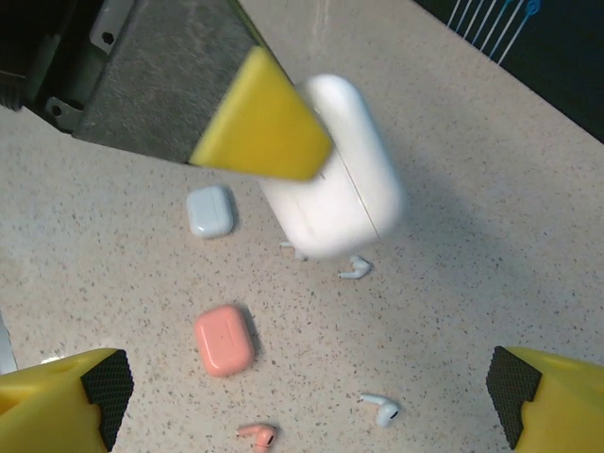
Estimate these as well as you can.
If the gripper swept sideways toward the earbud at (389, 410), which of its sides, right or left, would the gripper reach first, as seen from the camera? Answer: Left
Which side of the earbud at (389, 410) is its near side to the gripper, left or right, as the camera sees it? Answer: Left
